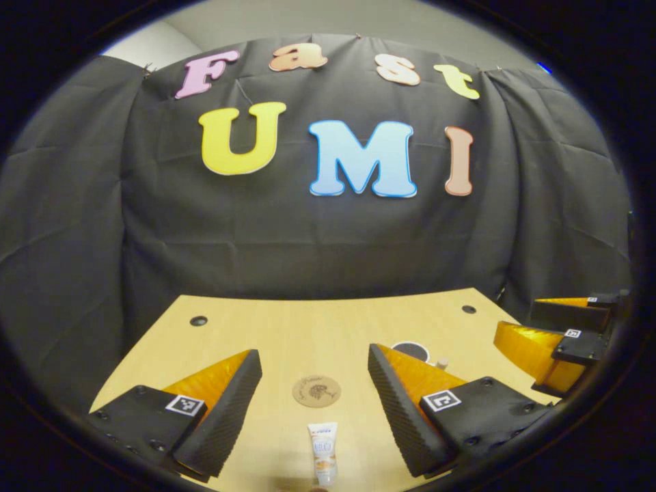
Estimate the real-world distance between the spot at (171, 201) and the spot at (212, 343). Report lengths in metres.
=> about 0.689 m
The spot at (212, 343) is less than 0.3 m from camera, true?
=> no
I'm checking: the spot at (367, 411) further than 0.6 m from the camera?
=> no
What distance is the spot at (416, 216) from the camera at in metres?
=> about 0.863 m
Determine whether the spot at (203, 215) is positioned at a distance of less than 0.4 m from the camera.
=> no
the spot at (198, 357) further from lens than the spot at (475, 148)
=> no
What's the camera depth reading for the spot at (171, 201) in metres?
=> about 0.737 m
